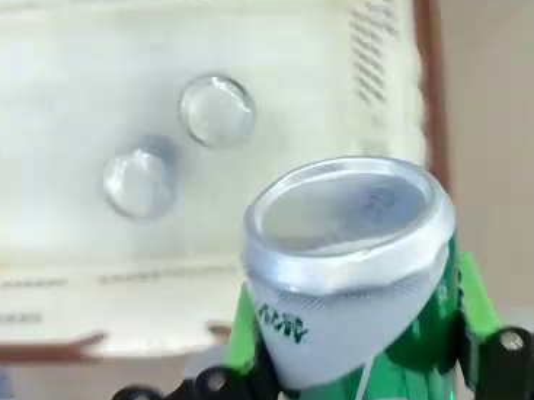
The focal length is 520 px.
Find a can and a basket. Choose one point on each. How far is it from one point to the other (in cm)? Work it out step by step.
Can: at (348, 240), depth ≈ 10.8 cm
Basket: at (19, 61), depth ≈ 42.7 cm
Gap in the image plane ≈ 31.8 cm
Depth gap = 42.7 - 10.8 = 31.9 cm
Total distance = √(gap in the image plane² + depth gap²) = √(31.8² + 31.9²) = 45.0 cm
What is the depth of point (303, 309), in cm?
10.6
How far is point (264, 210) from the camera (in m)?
0.120
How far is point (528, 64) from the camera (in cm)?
56.3
